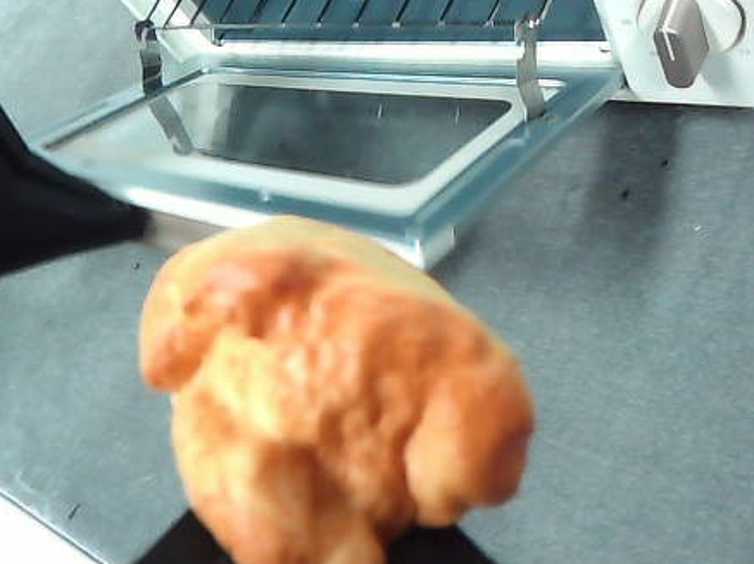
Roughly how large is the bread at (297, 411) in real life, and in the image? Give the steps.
Physical span: about 4.3 cm
Edge pixels: (152, 285), (428, 525)
Span in pixels = sqrt((428 - 152)^2 + (525 - 285)^2) = 366 px
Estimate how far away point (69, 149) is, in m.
0.442
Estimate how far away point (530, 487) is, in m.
0.315
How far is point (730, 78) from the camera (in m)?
0.306
